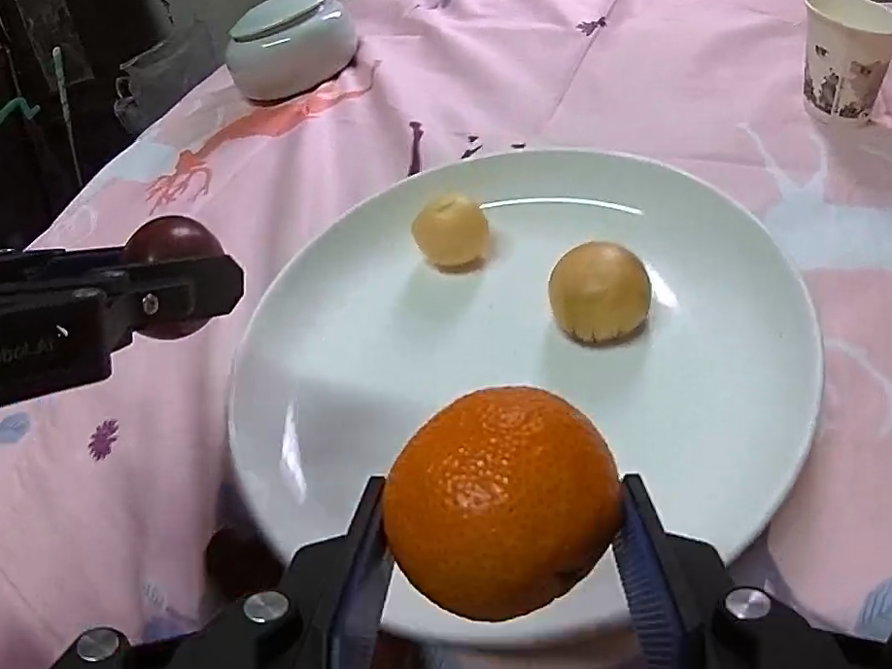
Measured across, the small yellow fruit at (448, 229) comes to 3.6 cm.
The scene depth at the dimpled orange is 9.8 cm.
To grasp the dimpled orange, the gripper must open about 4.5 cm.
Of the paper cup and the white ceramic jar, the more distant from the viewpoint is the white ceramic jar.
The Euclidean distance from the small yellow fruit at (448, 229) to the white ceramic jar at (297, 41) measures 34.7 cm.
